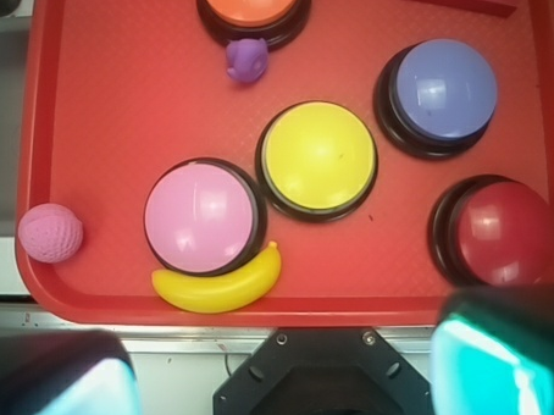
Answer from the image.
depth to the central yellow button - 0.256 metres
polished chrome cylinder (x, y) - Can't see any polished chrome cylinder
